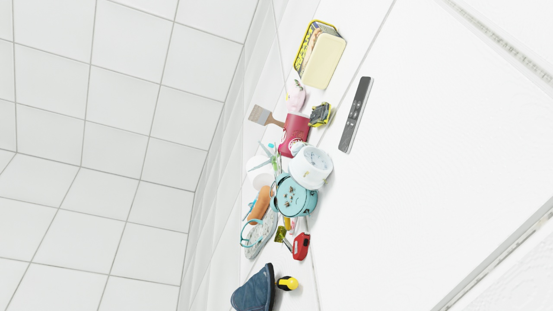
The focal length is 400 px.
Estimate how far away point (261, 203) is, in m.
1.16
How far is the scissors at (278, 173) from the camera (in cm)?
96.7
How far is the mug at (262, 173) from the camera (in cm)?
118.8
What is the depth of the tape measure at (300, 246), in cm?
82.7
